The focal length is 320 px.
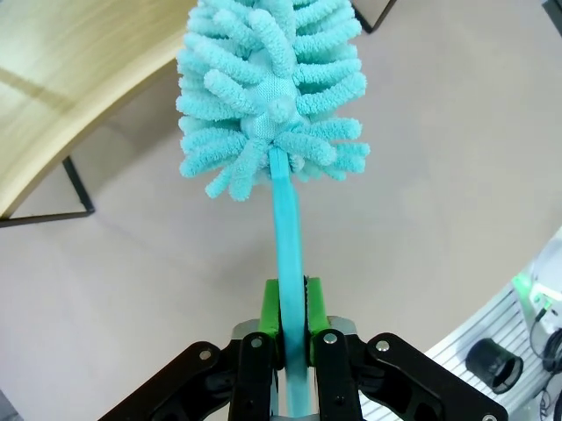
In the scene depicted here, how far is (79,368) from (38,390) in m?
0.116

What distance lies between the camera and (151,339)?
1.116ft

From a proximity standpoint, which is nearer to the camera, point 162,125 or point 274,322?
point 274,322

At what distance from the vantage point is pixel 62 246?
322mm

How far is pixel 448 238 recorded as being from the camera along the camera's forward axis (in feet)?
1.185

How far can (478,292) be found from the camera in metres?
0.378

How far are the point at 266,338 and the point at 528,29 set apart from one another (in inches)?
24.59

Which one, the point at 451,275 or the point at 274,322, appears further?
the point at 451,275

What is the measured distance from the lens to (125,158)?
32.1cm

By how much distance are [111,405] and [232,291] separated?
25.3cm

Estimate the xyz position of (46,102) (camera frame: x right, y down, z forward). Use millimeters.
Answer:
(-160, -82, 157)

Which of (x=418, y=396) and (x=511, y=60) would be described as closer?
(x=418, y=396)

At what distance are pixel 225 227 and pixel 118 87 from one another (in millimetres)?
198

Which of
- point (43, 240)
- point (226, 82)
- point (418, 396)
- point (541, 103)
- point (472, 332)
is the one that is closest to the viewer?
point (418, 396)

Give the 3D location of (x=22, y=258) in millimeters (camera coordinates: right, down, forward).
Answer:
(-353, 45, 317)

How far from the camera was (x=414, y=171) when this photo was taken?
1.141ft

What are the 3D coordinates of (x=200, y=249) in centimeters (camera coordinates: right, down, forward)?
(-9.4, 2.7, 33.7)

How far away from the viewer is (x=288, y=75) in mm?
116

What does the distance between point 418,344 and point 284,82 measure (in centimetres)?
37.6

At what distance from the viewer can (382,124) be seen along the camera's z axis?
339mm

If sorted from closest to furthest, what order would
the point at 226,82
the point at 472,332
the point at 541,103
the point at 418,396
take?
the point at 418,396 < the point at 226,82 < the point at 541,103 < the point at 472,332

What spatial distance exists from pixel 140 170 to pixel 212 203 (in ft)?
0.303

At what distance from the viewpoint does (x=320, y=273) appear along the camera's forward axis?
34.9 centimetres
